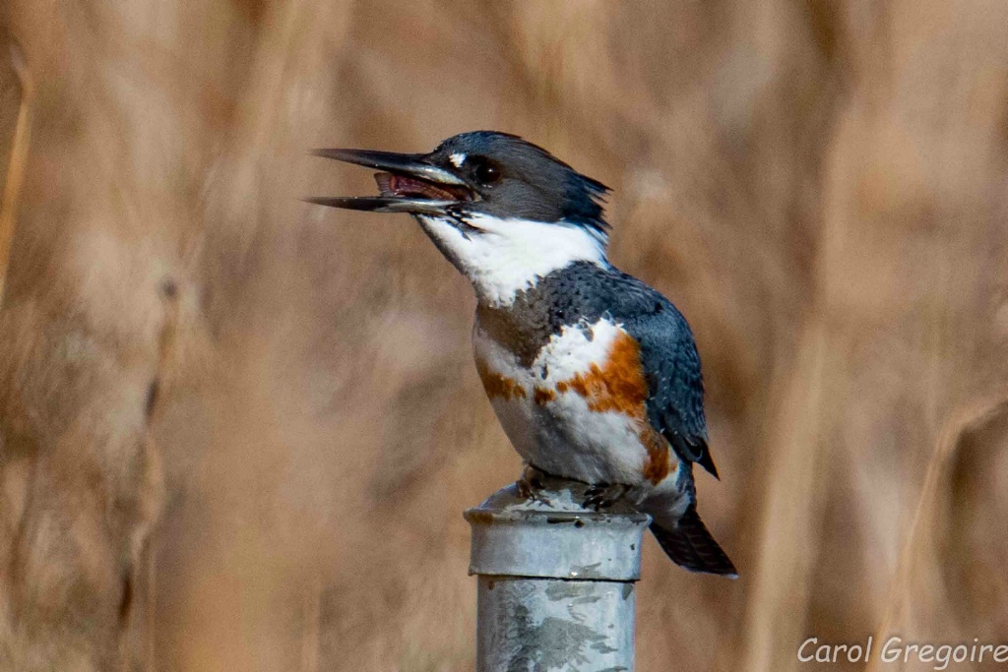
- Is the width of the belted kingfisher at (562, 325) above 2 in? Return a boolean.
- true
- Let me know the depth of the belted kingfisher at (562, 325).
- approx. 94.1 cm
